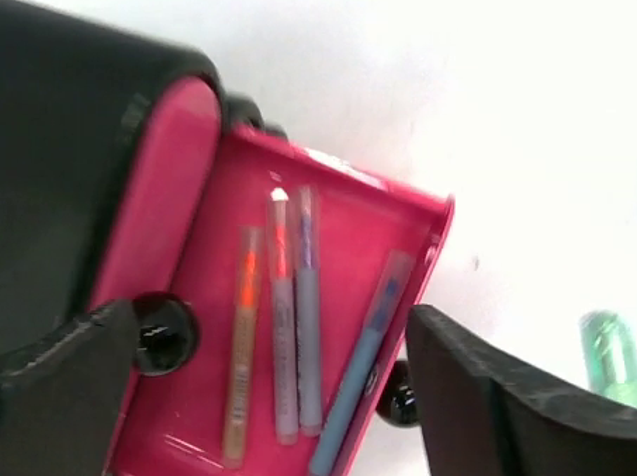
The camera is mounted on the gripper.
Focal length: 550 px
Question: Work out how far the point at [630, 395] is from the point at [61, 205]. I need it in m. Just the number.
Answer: 0.291

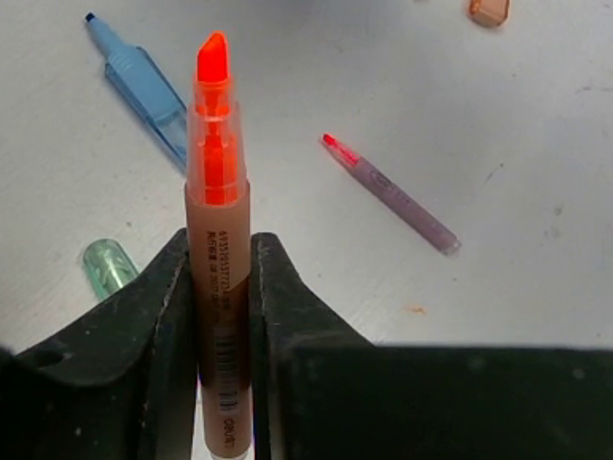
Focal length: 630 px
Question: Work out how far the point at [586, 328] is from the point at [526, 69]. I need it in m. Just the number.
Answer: 0.183

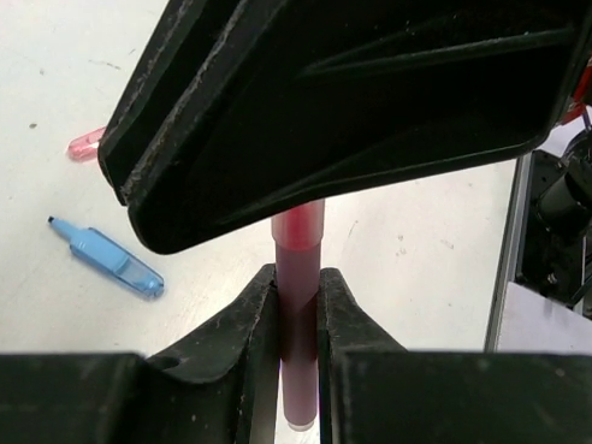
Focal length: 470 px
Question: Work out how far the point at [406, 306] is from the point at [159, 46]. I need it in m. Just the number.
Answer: 0.391

